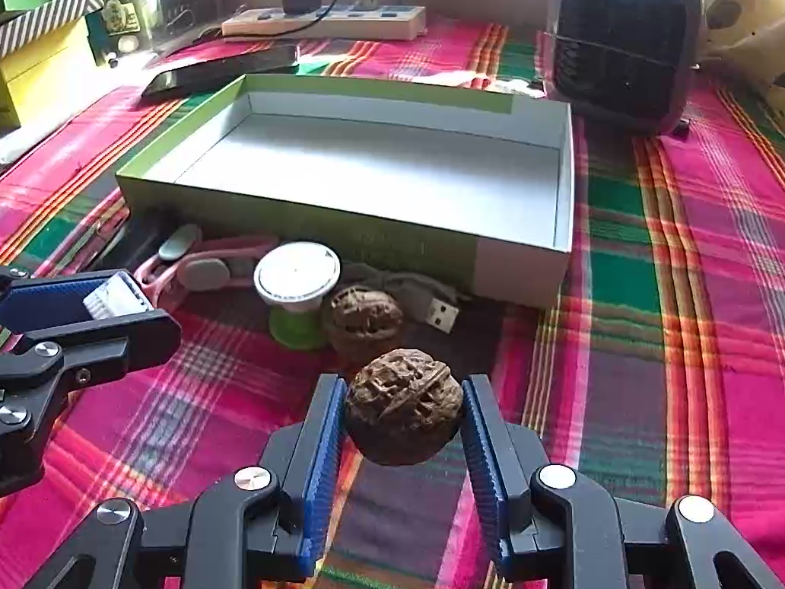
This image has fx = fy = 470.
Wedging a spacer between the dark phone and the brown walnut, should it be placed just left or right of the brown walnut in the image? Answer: Left
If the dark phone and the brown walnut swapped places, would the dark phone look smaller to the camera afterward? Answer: No
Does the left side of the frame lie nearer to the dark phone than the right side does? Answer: Yes
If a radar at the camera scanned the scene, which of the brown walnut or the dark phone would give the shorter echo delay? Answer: The brown walnut
